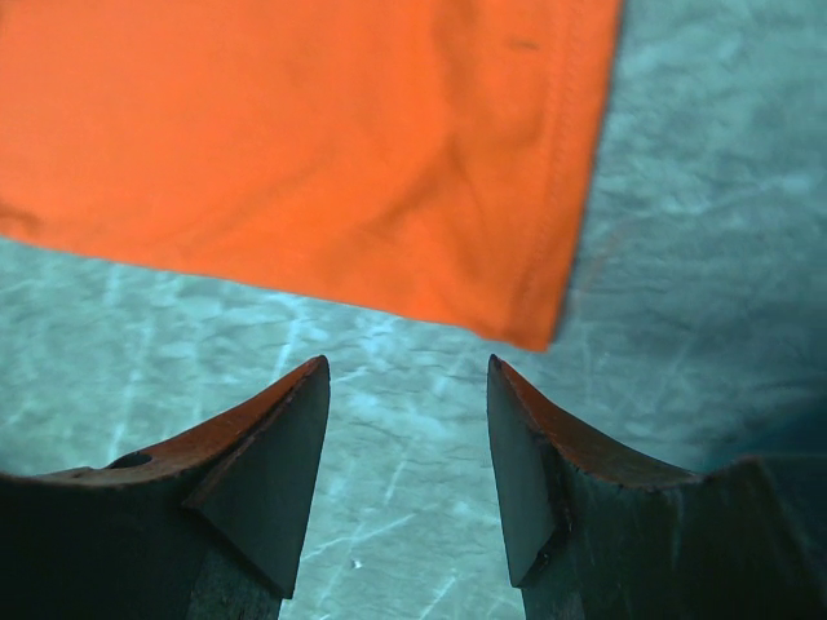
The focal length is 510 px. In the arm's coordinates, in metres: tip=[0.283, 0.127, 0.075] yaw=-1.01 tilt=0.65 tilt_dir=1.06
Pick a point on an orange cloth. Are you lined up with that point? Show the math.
Orange cloth: at (375, 154)
Going straight down, the gripper lands at: (466, 306)
Offset right in the image: about -0.036 m
Offset up in the image: about 0.059 m
Image right, in the arm's axes = (cos(yaw), sin(yaw)) = (cos(-1.01), sin(-1.01)) = (0.532, -0.847)
Image up, in the arm's axes = (-sin(yaw), cos(yaw)) = (0.847, 0.532)
Move = offset right * image right + offset up * image up = -0.036 * (0.532, -0.847) + 0.059 * (0.847, 0.532) = (0.031, 0.062) m
New position = tip + move = (0.283, 0.127) + (0.031, 0.062) = (0.314, 0.189) m
Distance to move = sqrt(0.031^2 + 0.062^2) = 0.069 m
Lined up (within 0.02 m)? 0.069 >= 0.02, so no
